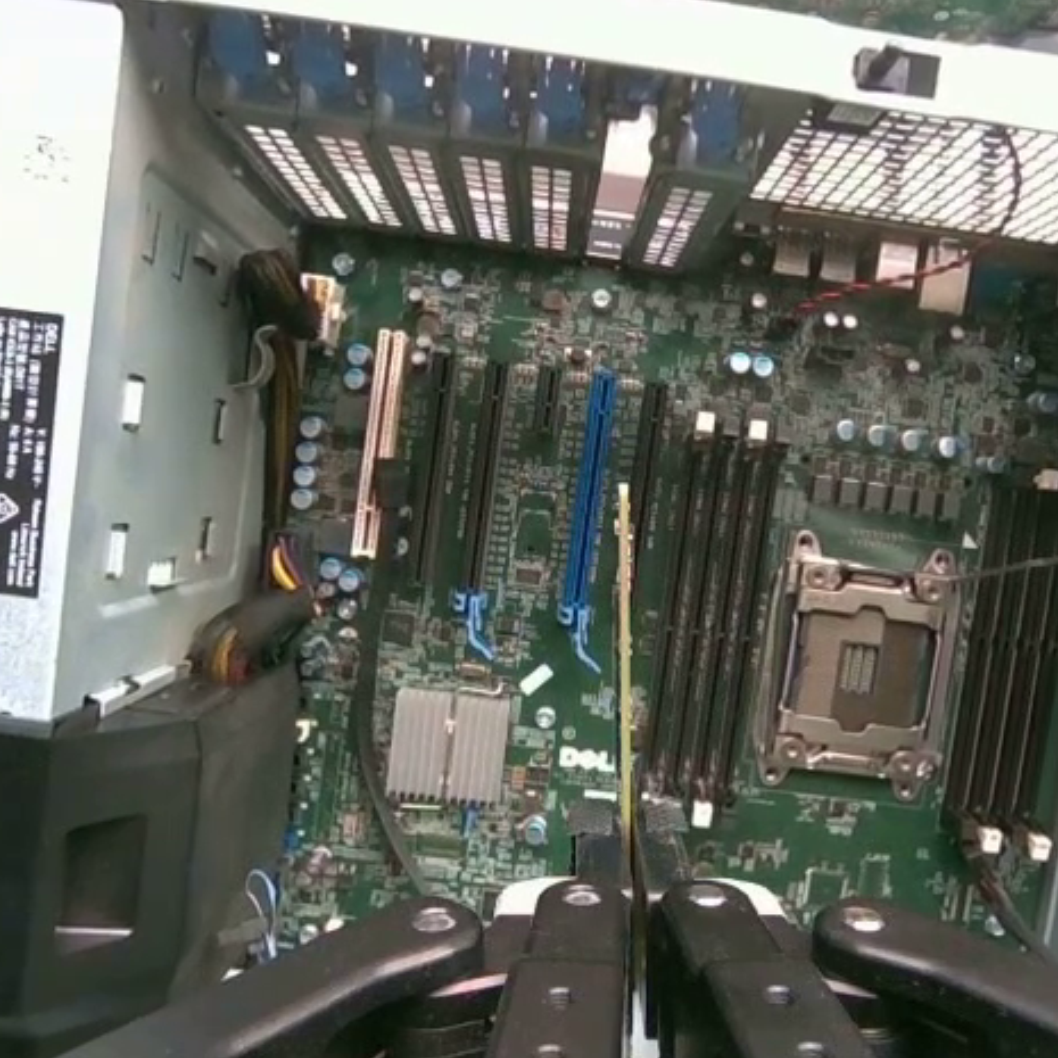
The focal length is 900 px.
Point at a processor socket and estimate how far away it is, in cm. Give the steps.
Pixel: (861, 638)
Edges: (844, 772), (868, 568)
Apparent span = √((868 − 844)² + (772 − 568)²) = 205 px
Physical span ≈ 8.2 cm
Distance = focal length × physical span ÷ apparent span = 900 × 8.2 ÷ 205 = 36.0 cm
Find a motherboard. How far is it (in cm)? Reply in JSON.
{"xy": [824, 490], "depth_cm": 35.2}
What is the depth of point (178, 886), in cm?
23.4
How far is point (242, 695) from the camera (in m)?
0.272
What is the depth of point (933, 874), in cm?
36.5
